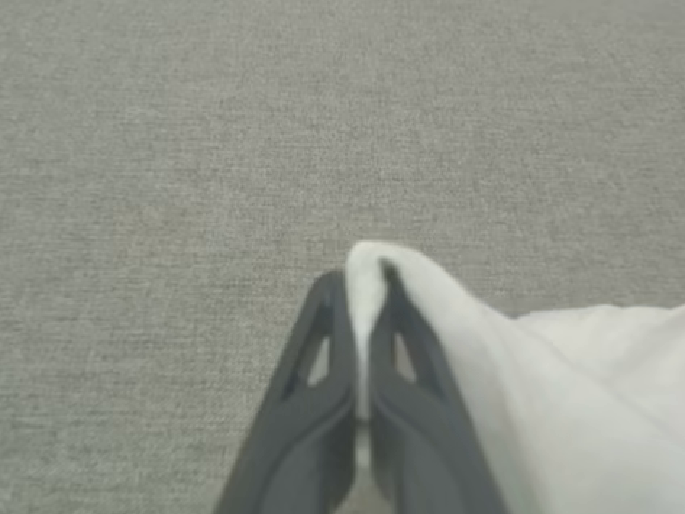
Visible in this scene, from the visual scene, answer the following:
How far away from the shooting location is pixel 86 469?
0.16 meters

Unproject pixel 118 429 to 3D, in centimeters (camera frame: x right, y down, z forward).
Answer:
(-5.0, 3.9, 16.5)

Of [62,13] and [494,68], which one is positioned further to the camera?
[62,13]

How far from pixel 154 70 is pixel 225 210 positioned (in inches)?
3.57

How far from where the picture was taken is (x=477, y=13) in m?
0.32

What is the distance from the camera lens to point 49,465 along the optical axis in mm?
159

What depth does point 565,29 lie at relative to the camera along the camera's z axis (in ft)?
1.02

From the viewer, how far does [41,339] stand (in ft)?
0.59

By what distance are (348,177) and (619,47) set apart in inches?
6.09

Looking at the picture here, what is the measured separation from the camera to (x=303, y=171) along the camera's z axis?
228mm

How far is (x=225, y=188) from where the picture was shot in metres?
0.22

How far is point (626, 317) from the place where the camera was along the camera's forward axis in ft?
0.58

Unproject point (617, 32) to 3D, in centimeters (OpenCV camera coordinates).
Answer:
(12.6, -10.3, 31.1)

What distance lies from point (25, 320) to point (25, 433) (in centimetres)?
3.3

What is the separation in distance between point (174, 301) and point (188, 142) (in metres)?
0.07

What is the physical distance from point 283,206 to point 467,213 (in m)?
0.06

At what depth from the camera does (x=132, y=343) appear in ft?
0.59

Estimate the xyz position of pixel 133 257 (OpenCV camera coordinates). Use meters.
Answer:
(-0.057, 0.000, 0.200)

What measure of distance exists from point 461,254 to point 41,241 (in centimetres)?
11.9
